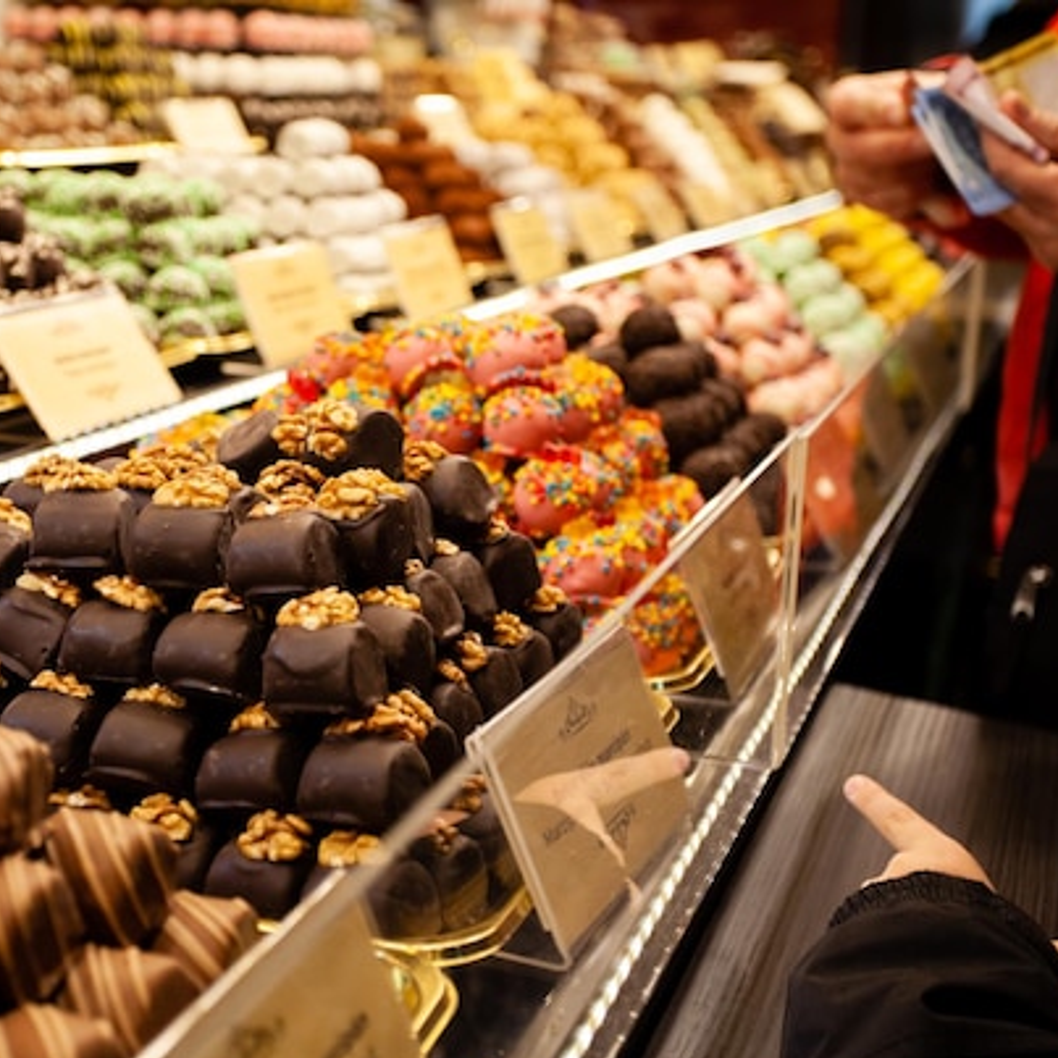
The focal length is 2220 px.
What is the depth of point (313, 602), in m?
0.569
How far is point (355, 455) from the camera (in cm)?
64.1
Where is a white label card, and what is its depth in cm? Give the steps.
Pixel: (584, 783)
Edges: (568, 951), (602, 634)
Size in the image = √((602 - 568)² + (951 - 634)²) = 319 px
Real size ≈ 8.1 cm
Depth = focal length × real size / size in the image = 2220 × 8.1 / 319 = 56.4 cm
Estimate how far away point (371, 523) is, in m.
0.599
